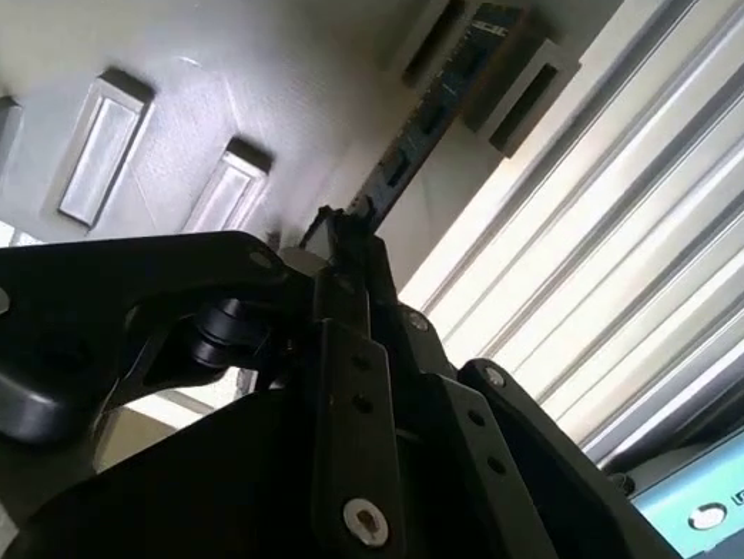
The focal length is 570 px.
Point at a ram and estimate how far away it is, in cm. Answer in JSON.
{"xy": [435, 100], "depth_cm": 14.7}
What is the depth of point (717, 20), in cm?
19.4
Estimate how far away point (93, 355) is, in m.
0.072
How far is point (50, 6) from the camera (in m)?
0.180
